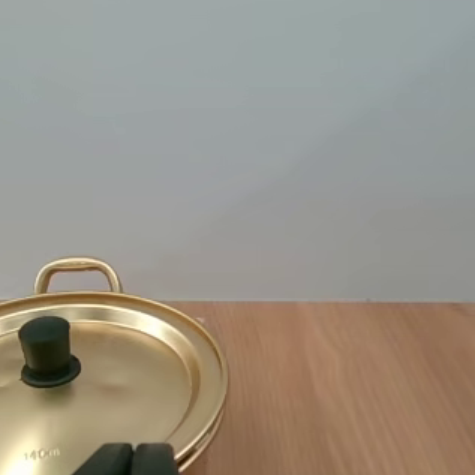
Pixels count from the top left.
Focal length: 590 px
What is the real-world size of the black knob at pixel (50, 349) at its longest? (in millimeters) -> 32 mm.
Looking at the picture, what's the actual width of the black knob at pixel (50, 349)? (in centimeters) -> 2.0 cm.
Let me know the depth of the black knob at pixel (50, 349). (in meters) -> 0.256 m.
